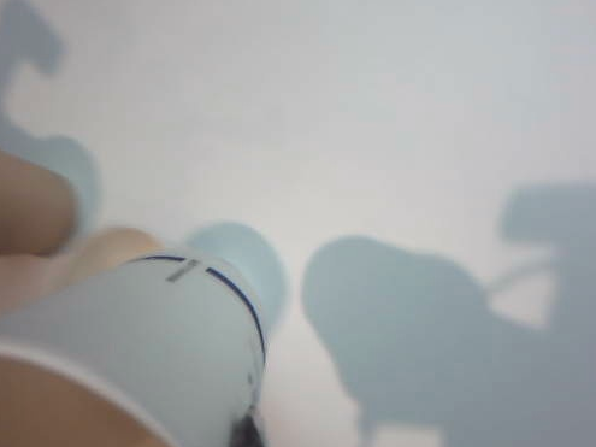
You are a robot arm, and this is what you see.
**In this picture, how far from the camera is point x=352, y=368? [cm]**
28.5cm.

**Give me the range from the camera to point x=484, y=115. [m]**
0.271m.

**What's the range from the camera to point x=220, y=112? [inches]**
12.6in.

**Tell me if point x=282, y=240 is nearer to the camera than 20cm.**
No.

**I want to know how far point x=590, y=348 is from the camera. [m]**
0.251m.

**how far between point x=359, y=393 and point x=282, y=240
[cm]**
8.9cm.

